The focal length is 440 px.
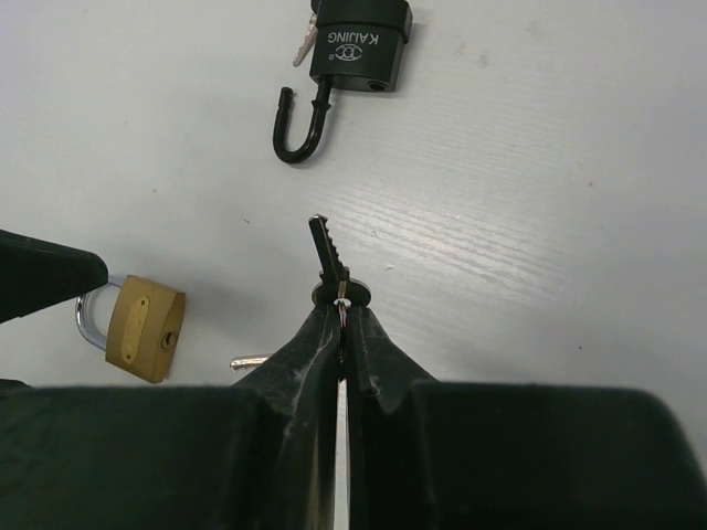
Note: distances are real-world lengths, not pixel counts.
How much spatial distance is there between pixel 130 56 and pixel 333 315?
348 millimetres

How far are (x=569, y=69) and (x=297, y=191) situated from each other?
6.84 inches

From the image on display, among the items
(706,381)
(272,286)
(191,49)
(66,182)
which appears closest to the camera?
(706,381)

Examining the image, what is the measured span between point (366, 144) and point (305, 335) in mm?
189

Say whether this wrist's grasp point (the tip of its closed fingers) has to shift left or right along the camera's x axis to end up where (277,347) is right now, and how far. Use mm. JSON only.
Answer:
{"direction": "left", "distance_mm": 45}

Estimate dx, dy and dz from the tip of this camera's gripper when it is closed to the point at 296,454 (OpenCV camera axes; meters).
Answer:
(-0.004, 0.003, -0.101)

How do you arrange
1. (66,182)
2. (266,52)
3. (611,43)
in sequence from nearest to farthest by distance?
(611,43) → (266,52) → (66,182)

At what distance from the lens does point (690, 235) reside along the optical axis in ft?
0.677

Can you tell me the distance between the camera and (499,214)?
240 mm

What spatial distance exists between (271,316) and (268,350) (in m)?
0.022

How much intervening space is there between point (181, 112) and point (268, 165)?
9.6cm

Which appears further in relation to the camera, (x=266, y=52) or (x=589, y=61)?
(x=266, y=52)

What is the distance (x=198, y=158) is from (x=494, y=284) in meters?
0.228

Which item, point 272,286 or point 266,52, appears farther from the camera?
point 266,52

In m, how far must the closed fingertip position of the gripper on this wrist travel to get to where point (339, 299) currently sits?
0.011

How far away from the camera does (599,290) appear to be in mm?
218

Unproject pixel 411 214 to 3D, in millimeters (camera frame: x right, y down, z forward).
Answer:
(36, -28, 258)

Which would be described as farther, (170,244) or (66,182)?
(66,182)

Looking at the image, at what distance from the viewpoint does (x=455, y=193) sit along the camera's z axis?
250 millimetres

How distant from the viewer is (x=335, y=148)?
0.281 m

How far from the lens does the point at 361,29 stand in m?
0.252

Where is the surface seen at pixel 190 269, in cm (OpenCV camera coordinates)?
(-11.6, 0.6, 31.3)

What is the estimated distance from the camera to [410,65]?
10.56 inches

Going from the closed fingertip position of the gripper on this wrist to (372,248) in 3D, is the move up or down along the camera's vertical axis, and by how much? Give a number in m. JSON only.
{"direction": "up", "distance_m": 0.026}

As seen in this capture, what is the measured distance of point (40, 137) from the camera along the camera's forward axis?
393 millimetres

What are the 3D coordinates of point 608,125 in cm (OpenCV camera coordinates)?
(13.4, -7.1, 22.4)

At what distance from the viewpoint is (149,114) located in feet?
1.132
